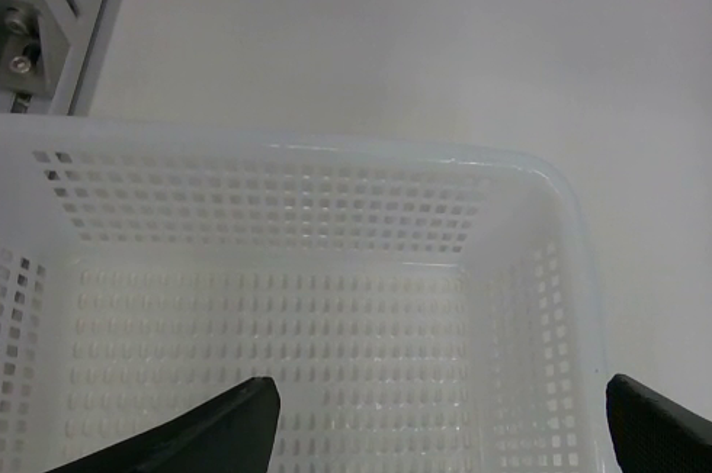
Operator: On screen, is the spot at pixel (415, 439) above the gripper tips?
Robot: no
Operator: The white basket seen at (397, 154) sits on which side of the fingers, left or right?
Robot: left
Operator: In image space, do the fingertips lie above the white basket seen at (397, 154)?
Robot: no
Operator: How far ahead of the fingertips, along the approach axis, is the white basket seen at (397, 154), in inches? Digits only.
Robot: 7.6
